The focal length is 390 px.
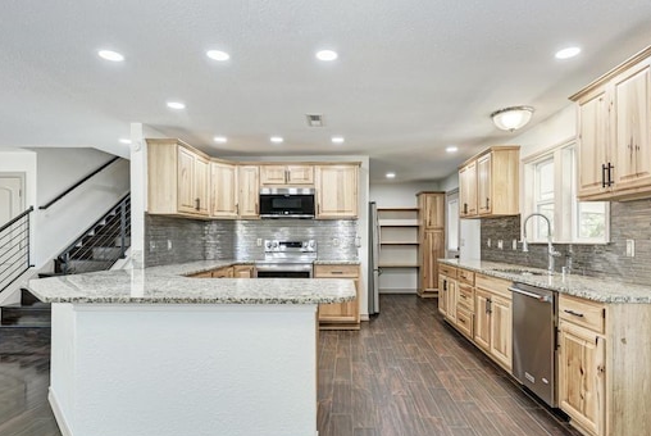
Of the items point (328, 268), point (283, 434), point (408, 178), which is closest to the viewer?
point (283, 434)

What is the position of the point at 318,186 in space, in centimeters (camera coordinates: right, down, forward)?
(-9, -43, 549)

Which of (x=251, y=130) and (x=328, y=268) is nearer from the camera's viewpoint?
(x=251, y=130)

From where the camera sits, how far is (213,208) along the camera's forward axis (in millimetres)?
5132

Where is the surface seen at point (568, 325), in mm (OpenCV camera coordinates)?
(1582, 697, 2449)

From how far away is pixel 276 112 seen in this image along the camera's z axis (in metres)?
3.80

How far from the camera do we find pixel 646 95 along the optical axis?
6.95 feet

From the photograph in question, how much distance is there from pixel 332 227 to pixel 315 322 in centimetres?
364

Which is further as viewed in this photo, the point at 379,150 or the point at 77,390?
the point at 379,150

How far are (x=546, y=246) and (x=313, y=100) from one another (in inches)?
108

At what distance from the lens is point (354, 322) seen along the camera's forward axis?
5162mm

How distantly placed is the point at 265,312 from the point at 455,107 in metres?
2.61

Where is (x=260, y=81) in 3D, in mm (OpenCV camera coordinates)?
(-489, -1041, 3065)

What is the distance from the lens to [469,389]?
306cm

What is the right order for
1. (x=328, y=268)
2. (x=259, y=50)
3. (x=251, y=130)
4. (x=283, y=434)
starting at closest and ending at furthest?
(x=283, y=434) → (x=259, y=50) → (x=251, y=130) → (x=328, y=268)

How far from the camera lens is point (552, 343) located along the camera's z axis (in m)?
2.59

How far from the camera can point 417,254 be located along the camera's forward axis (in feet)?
27.8

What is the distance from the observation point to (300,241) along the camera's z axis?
230 inches

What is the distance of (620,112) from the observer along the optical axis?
7.52 feet

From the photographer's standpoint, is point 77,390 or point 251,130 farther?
point 251,130

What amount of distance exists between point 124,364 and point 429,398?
212 cm

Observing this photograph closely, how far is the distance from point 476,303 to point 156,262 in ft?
11.6

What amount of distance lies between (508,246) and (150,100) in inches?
166
